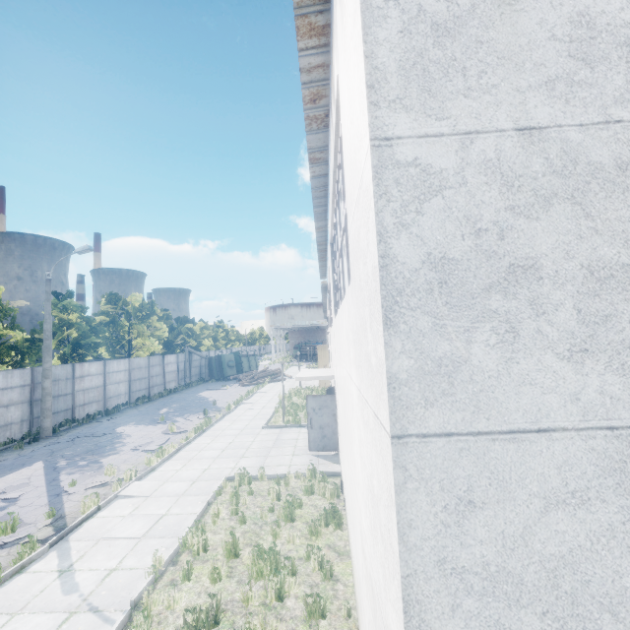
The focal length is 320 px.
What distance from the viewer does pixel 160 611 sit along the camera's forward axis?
17.3 ft

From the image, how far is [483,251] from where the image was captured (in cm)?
143

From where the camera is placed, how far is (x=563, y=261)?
1413mm

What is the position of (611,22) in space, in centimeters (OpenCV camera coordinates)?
(141, -139, 149)

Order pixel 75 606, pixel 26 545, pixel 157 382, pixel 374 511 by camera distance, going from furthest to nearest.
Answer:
pixel 157 382 > pixel 26 545 > pixel 75 606 > pixel 374 511

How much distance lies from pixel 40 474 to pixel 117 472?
2923 millimetres

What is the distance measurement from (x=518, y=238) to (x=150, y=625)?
679 centimetres

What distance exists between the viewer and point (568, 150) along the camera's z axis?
1452 millimetres

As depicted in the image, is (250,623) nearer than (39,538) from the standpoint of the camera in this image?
Yes

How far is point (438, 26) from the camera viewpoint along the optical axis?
1522 mm

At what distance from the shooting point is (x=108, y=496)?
31.4 ft

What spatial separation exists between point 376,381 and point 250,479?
9.76 m

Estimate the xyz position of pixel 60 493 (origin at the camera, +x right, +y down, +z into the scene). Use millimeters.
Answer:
(-8053, 5654, 9969)

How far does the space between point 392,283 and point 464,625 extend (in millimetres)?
1465

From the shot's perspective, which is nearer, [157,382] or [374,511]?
[374,511]

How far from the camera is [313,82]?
14.4 feet

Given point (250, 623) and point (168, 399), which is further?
point (168, 399)

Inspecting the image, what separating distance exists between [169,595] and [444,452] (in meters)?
6.90

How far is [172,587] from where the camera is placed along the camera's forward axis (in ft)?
17.5

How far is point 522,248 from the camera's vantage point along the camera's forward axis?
4.67 feet

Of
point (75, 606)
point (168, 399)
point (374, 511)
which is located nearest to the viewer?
point (374, 511)

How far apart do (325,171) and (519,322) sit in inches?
245

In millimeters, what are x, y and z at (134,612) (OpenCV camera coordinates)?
(-3035, 5004, 5293)
